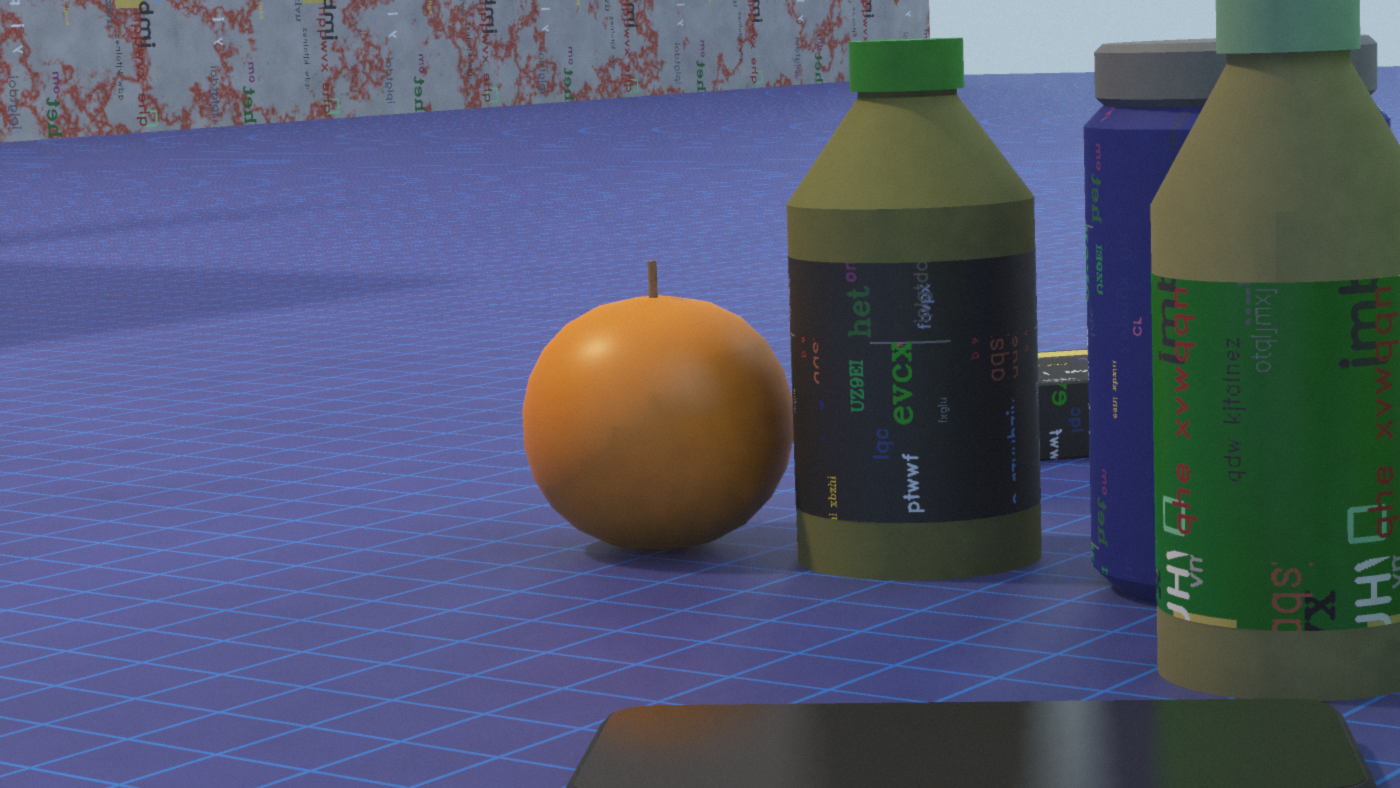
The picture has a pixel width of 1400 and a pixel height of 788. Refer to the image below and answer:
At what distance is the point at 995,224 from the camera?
0.740m

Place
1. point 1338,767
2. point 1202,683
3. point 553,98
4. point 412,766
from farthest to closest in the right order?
1. point 553,98
2. point 1202,683
3. point 412,766
4. point 1338,767

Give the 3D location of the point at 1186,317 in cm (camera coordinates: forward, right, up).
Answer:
(60.6, 10.2, 1.6)

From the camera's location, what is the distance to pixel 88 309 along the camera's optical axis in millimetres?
1566

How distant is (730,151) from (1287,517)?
98.59 inches

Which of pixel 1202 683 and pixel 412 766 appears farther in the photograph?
pixel 1202 683

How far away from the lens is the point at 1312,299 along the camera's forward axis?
0.592 meters

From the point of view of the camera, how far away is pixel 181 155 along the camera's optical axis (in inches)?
137.23

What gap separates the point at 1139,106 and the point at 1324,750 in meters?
0.208

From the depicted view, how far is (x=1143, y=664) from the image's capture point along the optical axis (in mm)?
642

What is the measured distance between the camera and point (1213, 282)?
0.599 metres

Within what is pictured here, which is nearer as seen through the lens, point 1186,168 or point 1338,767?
point 1338,767

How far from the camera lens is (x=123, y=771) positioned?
581 millimetres

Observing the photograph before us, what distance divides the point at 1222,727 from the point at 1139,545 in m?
0.151

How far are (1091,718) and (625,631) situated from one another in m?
0.164

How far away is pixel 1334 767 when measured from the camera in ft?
1.707

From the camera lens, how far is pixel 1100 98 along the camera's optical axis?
0.704 metres

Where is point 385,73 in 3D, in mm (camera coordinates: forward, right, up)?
(4778, -519, 529)

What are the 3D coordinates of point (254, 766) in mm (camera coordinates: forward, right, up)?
(581, -89, -75)

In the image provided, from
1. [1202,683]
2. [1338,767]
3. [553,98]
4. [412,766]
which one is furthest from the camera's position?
[553,98]

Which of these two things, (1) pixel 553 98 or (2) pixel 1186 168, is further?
(1) pixel 553 98

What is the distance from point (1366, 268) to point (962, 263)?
0.523ft

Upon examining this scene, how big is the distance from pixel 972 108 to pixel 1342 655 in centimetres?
353.1
